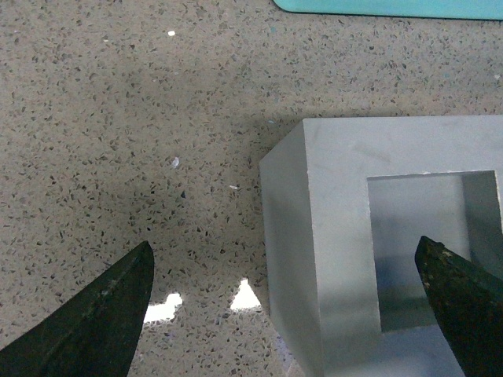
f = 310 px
how much do we shift the wrist sideways to center the fingers on the square-recess cube near x=355, y=188
Answer in inches. Roughly is fine. Answer: right: 1 in
wrist camera: gripper needs up or down to point at the square-recess cube near x=355, y=188? Answer: up
